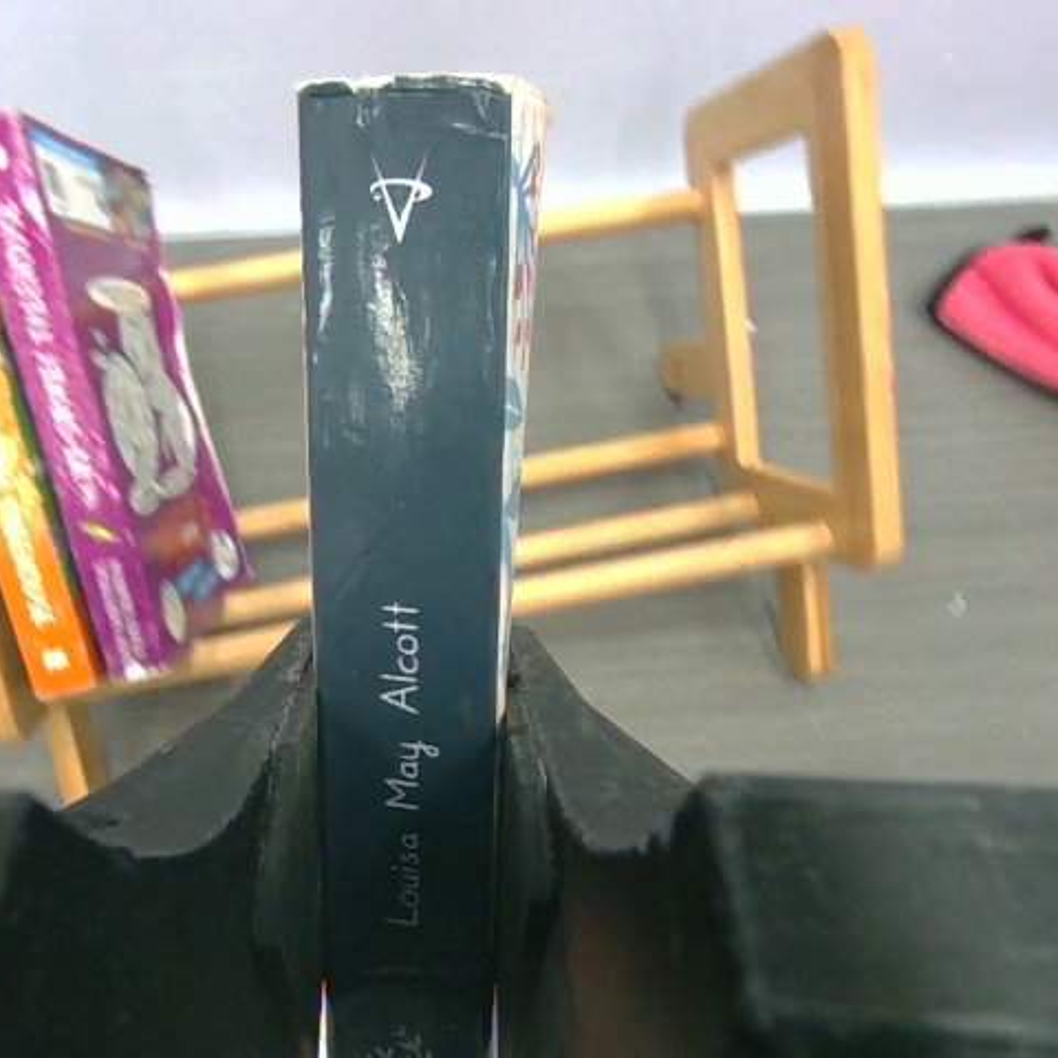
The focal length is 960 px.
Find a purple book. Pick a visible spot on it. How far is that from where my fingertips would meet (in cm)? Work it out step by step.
Where the fingertips would meet: pixel (406, 649), depth ≈ 14.9 cm
Purple book: pixel (56, 197), depth ≈ 32.4 cm
Forward = object depth - fingertip depth = 32.4 - 14.9 = 17.5 cm
Right of the fingertips ≈ -12.3 cm
Down from the fingertips ≈ -13.3 cm
Straight-line distance = √(forward² + right² + down²) = √(17.5² + (-12.3)² + (-13.3)²) = 25.2 cm
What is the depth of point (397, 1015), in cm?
12.1
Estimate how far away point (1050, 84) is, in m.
0.610
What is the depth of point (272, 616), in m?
0.443
